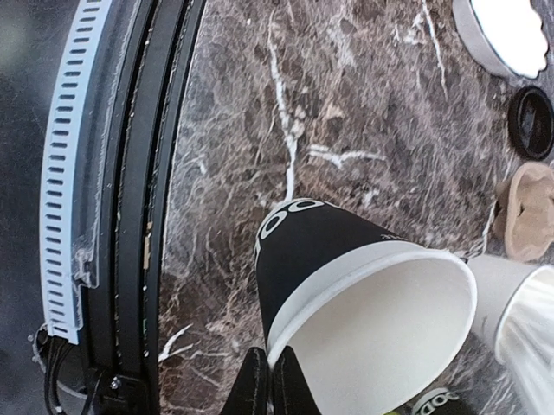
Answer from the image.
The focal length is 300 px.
Input: Tell me how far into the scene the point at (430, 130) sits, measured from the camera.
A: 24.7 cm
B: 13.4 cm
Output: A
Input: Out of the point at (74, 364) and the point at (403, 290), which is closer in?
A: the point at (74, 364)
B: the point at (403, 290)
Output: B
Input: Quick check: how far is the point at (74, 364) from the point at (277, 109)?
A: 33.5 cm
B: 19.4 cm
C: 57.9 cm
Output: A
Input: Checking: how far is the point at (332, 340) from the point at (430, 130)?
A: 21.6 cm
B: 45.4 cm
Output: A
Input: Quick one: depth of the point at (332, 340)?
A: 13.6 cm
B: 9.5 cm
Output: A
Input: Distance of the point at (62, 220) from the lens?
A: 22.3 cm
B: 10.4 cm
Output: A
Input: What's the z-distance of the point at (277, 109) from the camera?
A: 23.2 cm
B: 15.2 cm
C: 53.7 cm
D: 35.3 cm
Output: A
